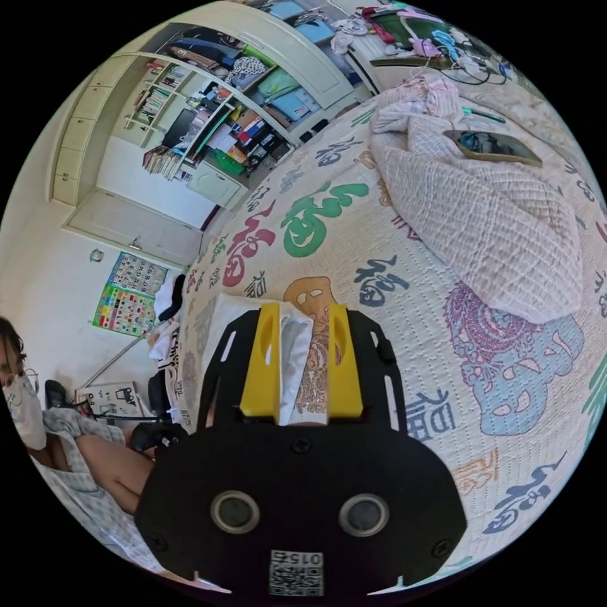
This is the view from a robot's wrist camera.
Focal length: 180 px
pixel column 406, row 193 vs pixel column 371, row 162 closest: pixel column 406, row 193
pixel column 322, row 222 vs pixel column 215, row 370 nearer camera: pixel column 215, row 370
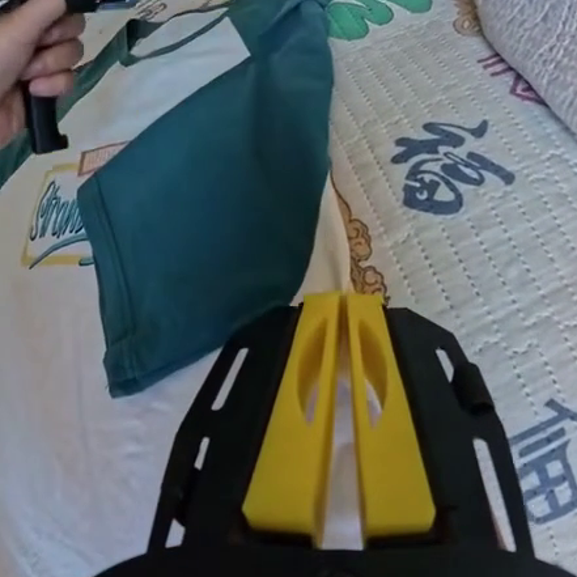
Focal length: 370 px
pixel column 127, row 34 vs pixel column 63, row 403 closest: pixel column 63, row 403
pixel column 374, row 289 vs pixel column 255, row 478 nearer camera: pixel column 255, row 478
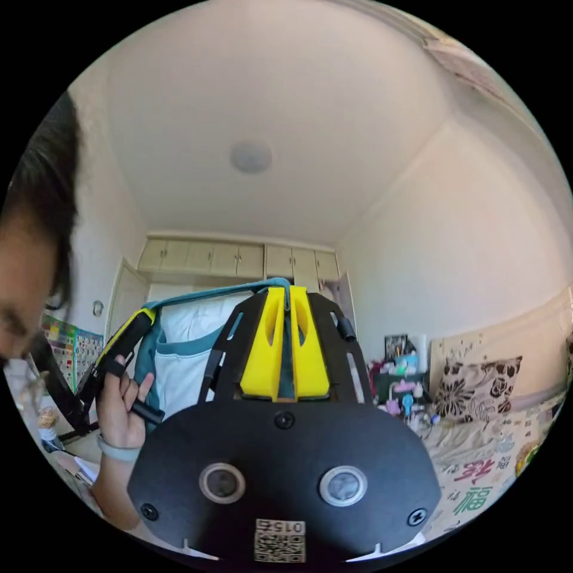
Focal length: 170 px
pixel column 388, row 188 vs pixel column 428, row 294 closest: pixel column 428, row 294
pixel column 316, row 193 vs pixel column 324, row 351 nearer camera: pixel column 324, row 351
